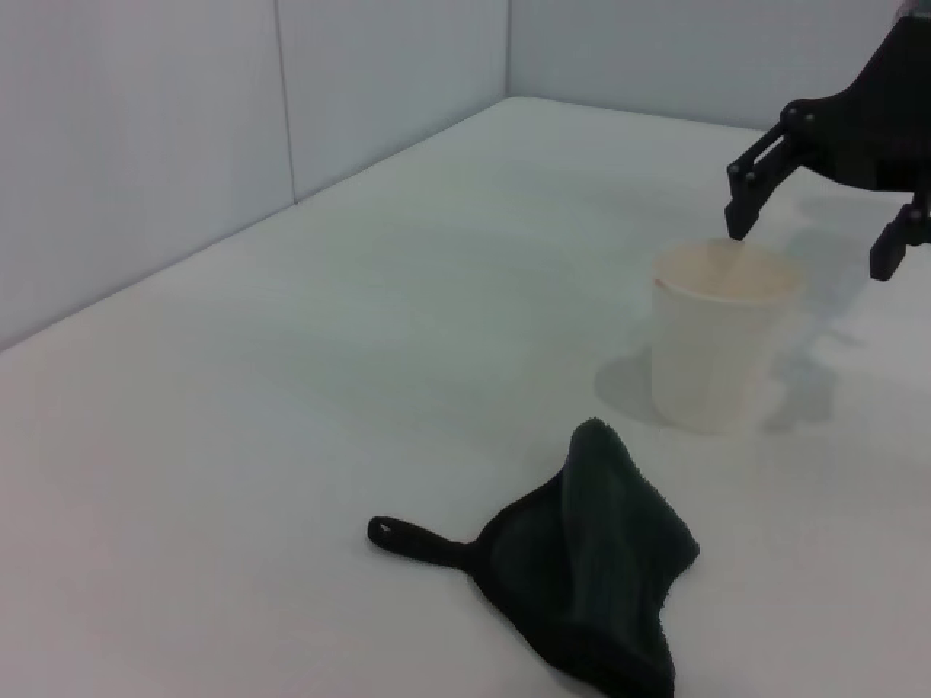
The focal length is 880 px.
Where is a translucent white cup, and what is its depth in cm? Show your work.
Position in the image: (720, 356)
Endpoints: (719, 430), (730, 238)
Apparent size = sqrt((730 - 719)^2 + (430 - 238)^2) = 192 px
Actual size ≈ 9.8 cm
Distance from the camera = focal length * actual size / apparent size = 880 * 9.8 / 192 = 44.9 cm
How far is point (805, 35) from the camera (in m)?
0.837
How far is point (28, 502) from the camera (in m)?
0.402
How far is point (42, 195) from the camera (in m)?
0.511
